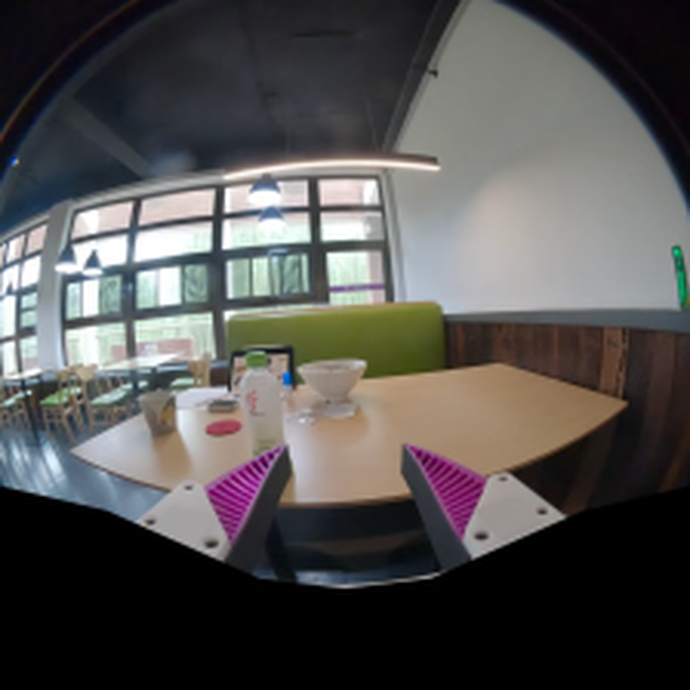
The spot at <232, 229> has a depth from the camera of 3.1 meters.
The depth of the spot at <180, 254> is 2.9 meters.
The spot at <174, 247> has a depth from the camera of 2.9 meters.
